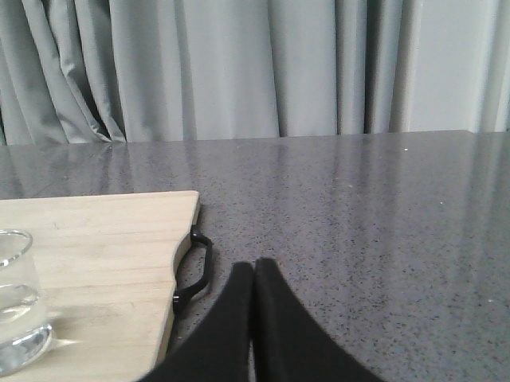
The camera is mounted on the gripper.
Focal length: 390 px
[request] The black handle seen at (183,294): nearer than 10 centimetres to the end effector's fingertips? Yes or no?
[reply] No.
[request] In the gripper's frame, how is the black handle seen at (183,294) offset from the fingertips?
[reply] Left 4.9 centimetres, down 9.3 centimetres, forward 12.3 centimetres.
